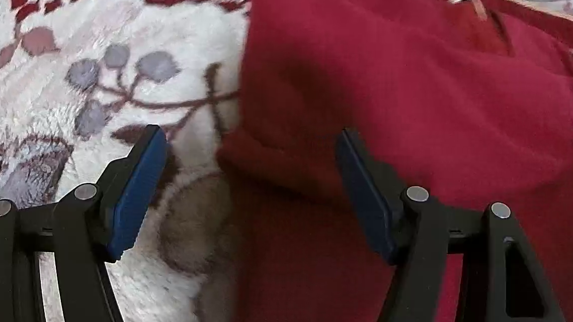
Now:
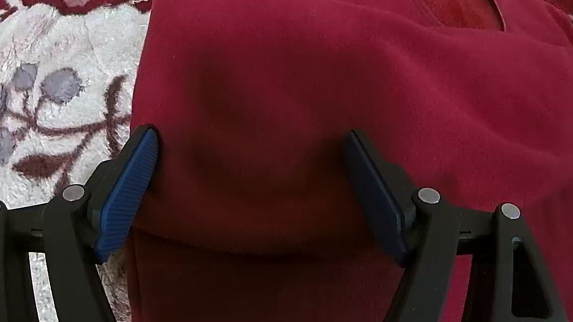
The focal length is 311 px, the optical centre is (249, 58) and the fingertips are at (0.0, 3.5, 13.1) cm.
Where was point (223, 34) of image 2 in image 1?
[308, 40]
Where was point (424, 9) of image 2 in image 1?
[451, 34]
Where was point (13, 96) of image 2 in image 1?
[104, 73]
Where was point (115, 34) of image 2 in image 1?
[204, 27]
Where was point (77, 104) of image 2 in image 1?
[176, 83]
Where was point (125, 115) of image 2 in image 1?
[225, 95]
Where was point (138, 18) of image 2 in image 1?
[225, 16]
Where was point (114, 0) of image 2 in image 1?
out of view
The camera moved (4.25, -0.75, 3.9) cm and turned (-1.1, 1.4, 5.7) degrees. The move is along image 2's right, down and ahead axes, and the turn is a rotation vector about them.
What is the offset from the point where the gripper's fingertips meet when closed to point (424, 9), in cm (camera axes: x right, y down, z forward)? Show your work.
Match in image 1: (451, 34)
Lens distortion: too large to triangulate
Depth ≈ 17.9 cm
Right of the camera ≈ 11.5 cm
Down from the camera ≈ -3.2 cm
From the fingertips = (right, down, depth) − fingertips = (11.5, -3.2, 17.9) − (0.0, 3.5, 13.1) = (11.5, -6.7, 4.8) cm
Between the fingers? no
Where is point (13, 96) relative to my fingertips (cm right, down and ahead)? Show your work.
Match in image 1: (104, 73)
Lens distortion: too large to triangulate
Depth ≈ 14.1 cm
Right of the camera ≈ -13.7 cm
Down from the camera ≈ 2.2 cm
From the fingertips = (right, down, depth) − fingertips = (-13.7, 2.2, 14.1) − (0.0, 3.5, 13.1) = (-13.7, -1.3, 1.0) cm
Between the fingers? no
